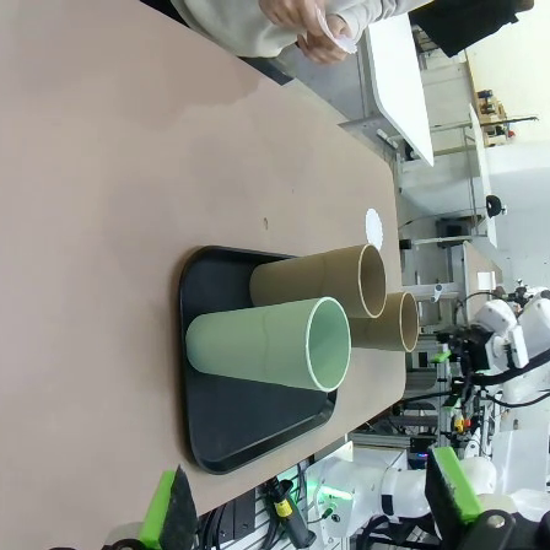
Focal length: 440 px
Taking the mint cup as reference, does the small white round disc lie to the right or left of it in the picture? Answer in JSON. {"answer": "right"}
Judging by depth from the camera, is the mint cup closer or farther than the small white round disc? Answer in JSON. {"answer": "closer"}
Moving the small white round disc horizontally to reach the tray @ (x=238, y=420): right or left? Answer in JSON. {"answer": "left"}
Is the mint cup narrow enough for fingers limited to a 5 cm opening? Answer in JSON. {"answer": false}
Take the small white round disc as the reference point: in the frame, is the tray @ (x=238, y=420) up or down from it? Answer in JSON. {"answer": "down"}
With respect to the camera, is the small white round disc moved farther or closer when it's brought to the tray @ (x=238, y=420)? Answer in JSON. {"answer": "closer"}
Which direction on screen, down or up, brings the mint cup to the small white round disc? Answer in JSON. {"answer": "up"}
